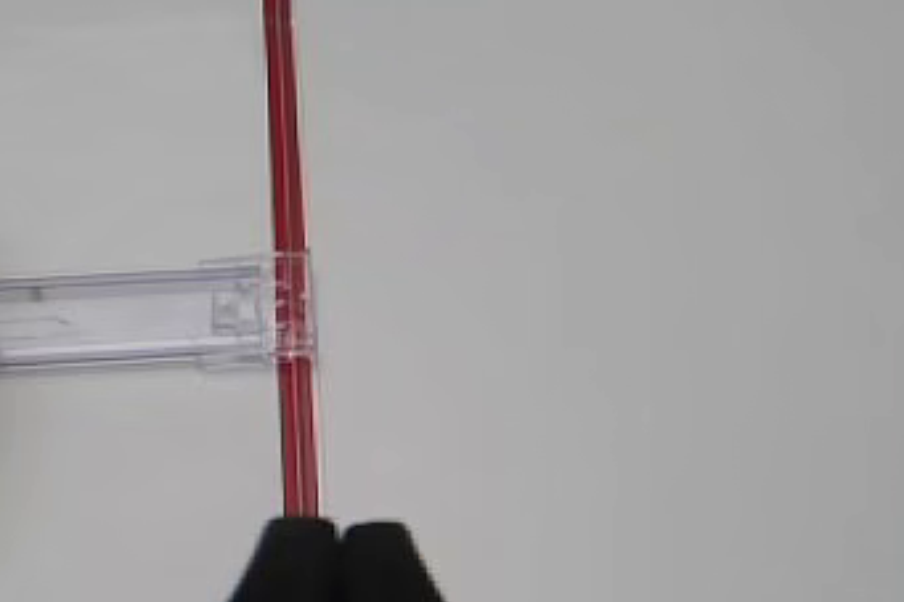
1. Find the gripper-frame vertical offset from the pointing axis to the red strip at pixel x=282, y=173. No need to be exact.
Down by 5 cm.
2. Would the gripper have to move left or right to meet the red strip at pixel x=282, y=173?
Left.
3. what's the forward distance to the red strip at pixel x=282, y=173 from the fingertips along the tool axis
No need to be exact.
27 cm.
